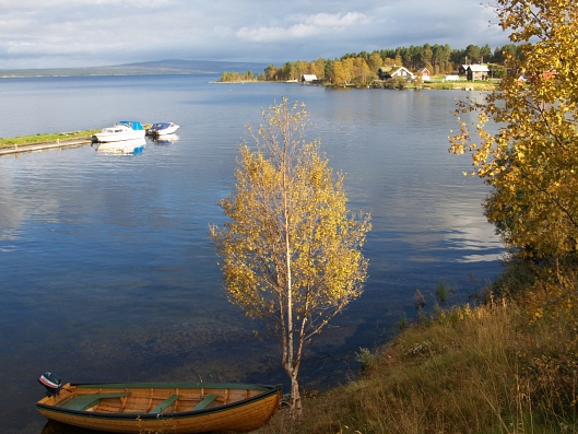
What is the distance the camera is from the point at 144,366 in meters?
20.0

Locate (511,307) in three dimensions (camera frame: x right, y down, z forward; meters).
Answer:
(6.93, 2.82, 17.04)

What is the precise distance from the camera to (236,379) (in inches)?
741

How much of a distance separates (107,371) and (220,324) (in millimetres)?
4692

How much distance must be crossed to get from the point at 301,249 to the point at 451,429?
755cm

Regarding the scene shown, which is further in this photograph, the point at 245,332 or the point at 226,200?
the point at 245,332

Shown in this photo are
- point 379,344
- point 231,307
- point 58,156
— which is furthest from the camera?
point 58,156

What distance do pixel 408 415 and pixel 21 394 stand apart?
14233mm

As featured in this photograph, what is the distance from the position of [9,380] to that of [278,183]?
1188 centimetres

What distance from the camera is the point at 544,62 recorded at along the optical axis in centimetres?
673

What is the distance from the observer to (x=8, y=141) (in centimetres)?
7328

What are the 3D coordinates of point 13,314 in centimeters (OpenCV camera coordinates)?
(-1155, 409, 2483)

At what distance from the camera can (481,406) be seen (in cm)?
892

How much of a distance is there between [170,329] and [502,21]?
18.5 meters

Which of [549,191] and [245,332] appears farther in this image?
[245,332]

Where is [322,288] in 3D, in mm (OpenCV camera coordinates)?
(974, 2011, 15948)

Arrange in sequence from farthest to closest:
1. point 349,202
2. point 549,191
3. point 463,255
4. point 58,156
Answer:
1. point 58,156
2. point 349,202
3. point 463,255
4. point 549,191

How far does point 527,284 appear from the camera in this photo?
20568mm

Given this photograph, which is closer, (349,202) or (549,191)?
(549,191)

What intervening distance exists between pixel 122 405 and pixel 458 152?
13270 millimetres

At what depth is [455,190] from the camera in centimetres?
4446

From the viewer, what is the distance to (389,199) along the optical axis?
136 feet

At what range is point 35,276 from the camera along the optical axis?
29118mm
